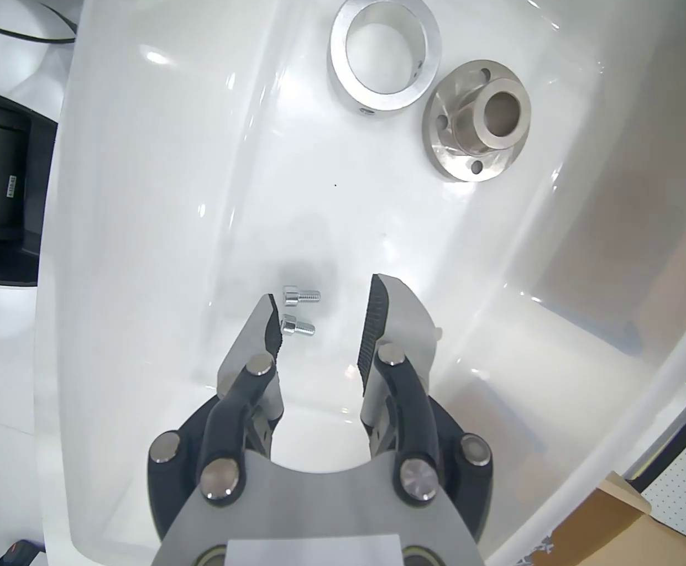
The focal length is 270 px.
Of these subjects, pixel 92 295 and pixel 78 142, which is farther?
pixel 92 295

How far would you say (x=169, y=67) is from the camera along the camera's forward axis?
4.63 inches

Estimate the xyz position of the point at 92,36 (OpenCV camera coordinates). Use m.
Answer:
(-0.118, -0.116, 0.105)

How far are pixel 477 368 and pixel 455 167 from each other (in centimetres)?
11.7

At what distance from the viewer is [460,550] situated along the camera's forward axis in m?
0.05

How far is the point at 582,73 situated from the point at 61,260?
12.40 inches

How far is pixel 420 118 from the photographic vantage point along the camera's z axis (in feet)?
0.46

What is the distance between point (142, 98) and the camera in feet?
0.40

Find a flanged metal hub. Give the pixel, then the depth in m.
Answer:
(476, 124), 0.118 m

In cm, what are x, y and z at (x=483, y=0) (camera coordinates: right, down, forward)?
(7.5, -14.9, 12.8)

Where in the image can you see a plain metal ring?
[383, 56]

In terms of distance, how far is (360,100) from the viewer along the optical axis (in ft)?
0.41

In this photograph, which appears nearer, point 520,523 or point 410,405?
point 410,405

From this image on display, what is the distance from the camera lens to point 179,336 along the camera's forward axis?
0.16 m

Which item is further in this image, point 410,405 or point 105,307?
point 105,307

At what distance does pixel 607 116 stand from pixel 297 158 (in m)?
0.16

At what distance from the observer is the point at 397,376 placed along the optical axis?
79 mm

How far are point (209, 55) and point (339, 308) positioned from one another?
0.504ft

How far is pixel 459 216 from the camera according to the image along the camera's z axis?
0.17m
